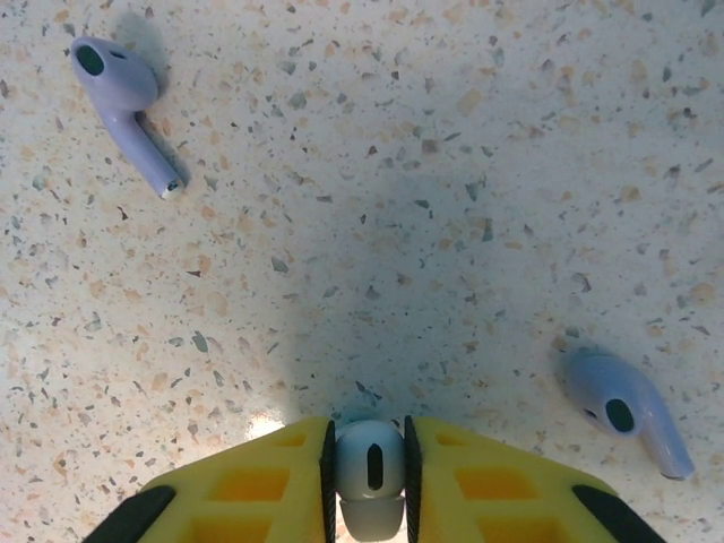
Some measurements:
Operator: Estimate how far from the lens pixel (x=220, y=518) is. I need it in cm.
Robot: 5.6
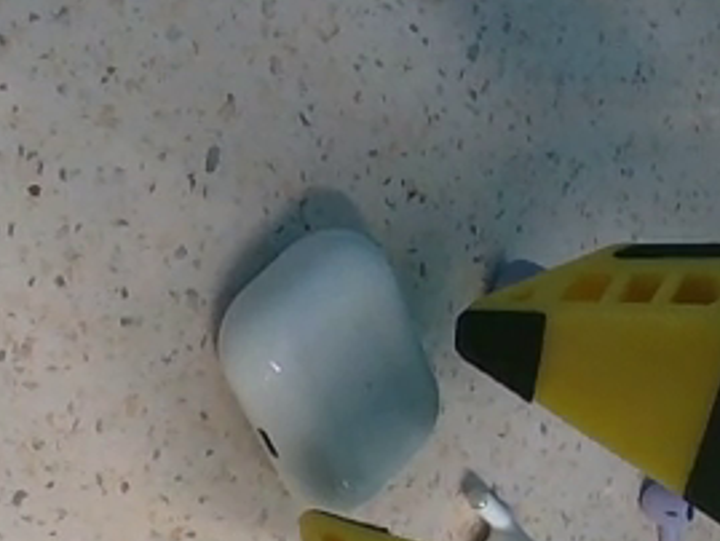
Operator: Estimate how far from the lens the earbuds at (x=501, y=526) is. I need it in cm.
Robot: 29.2
